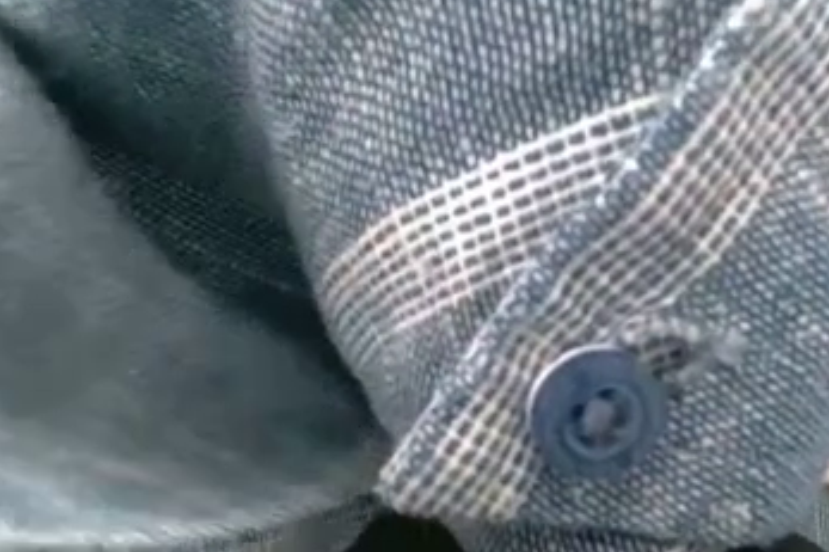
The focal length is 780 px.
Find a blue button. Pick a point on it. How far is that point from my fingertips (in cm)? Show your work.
Where the fingertips would meet: pixel (551, 447), depth: about 11.0 cm
Blue button: pixel (598, 409), depth: about 6.4 cm
Ahead = object depth - fingertip depth = 6.4 - 11.0 = -4.6 cm
Right of the fingertips: about 0.0 cm
Down from the fingertips: about -1.1 cm
Distance = sqrt(ahead^2 + right^2 + down^2) = sqrt((-4.6)^2 + 0.0^2 + (-1.1)^2) = 4.7 cm
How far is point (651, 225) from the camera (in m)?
0.061
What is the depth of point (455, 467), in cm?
6.3
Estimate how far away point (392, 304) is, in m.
0.070
